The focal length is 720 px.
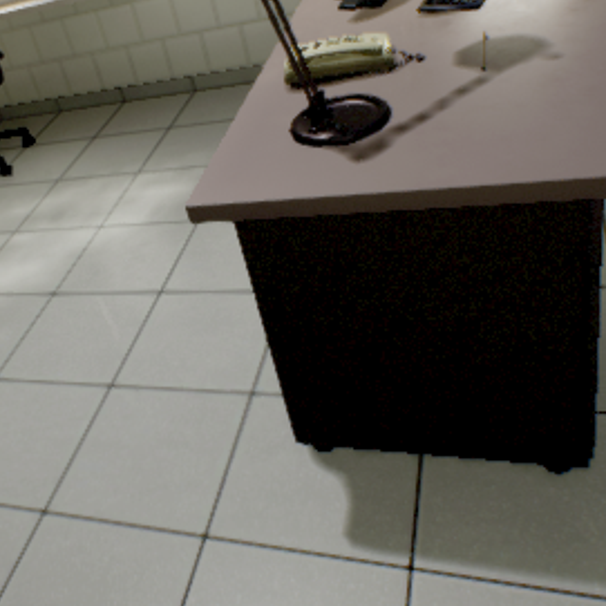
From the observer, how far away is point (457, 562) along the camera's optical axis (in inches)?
68.7

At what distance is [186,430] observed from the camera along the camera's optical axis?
2.16 meters

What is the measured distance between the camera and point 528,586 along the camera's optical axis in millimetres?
1687

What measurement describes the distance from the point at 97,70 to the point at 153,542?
3.39 m

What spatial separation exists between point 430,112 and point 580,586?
40.4 inches

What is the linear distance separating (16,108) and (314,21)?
3.22 metres

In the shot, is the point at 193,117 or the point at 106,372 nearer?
the point at 106,372

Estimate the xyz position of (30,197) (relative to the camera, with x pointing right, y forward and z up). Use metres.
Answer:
(-1.49, 3.63, 0.57)

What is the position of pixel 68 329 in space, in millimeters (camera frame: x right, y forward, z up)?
(-918, 2649, -103)

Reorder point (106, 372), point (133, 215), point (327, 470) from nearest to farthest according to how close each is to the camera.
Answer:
point (327, 470)
point (106, 372)
point (133, 215)

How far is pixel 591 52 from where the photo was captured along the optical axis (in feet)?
5.27

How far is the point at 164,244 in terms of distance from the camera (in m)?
3.00

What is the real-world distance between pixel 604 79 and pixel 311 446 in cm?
113

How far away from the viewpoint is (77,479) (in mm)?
2069

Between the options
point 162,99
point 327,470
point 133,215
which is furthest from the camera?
point 162,99

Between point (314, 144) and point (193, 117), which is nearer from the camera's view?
point (314, 144)

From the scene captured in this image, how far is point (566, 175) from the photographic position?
4.16ft

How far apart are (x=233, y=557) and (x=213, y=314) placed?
3.20 feet

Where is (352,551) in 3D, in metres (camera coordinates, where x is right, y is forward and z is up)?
(0.09, 1.79, -0.58)

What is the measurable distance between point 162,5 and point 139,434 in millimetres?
2853

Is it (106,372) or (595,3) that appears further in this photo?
(106,372)

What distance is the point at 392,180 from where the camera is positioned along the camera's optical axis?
1357mm

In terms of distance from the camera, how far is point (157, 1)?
13.1ft
